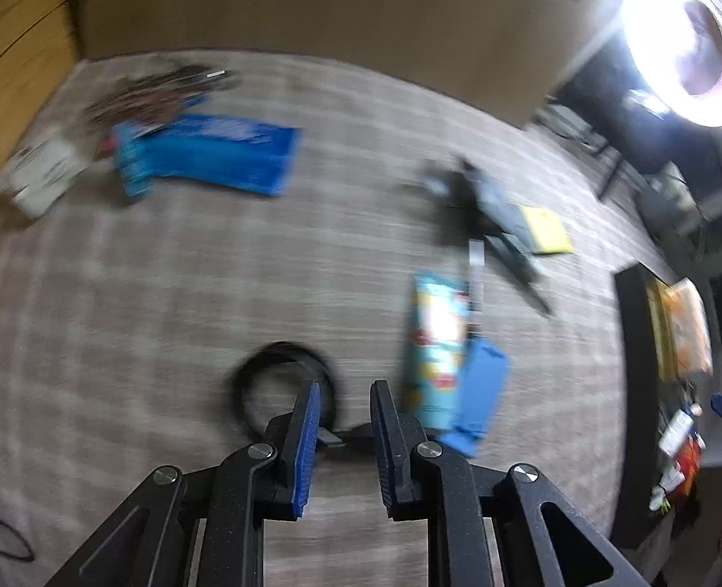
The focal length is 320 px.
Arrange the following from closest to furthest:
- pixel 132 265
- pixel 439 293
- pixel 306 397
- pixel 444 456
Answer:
pixel 444 456 → pixel 306 397 → pixel 132 265 → pixel 439 293

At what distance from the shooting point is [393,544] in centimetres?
14.0

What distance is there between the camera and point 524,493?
2.25 inches

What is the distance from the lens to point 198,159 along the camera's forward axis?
0.575ft

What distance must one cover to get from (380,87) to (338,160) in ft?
0.412

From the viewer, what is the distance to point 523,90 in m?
0.286

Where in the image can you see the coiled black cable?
(282,388)

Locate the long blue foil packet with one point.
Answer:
(217,159)

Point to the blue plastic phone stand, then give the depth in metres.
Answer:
(480, 395), 0.186 metres

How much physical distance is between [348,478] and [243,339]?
3.66 inches

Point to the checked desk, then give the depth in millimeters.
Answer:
(145, 292), 144 millimeters

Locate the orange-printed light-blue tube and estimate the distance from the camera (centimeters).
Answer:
(436, 339), 18.2 centimeters

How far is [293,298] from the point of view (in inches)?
6.75

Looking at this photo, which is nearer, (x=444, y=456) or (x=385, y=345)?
(x=444, y=456)

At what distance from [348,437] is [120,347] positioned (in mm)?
131

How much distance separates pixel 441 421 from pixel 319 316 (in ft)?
0.287

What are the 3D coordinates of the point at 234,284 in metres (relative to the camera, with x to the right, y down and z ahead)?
(-0.069, -0.005, 0.162)

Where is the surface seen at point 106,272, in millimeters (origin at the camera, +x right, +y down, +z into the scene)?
(-145, -14, 138)

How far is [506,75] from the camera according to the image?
0.271 m

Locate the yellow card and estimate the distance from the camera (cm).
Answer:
(549, 228), 27.4 cm

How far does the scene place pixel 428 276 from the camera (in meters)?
0.205

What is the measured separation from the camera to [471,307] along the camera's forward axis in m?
0.207
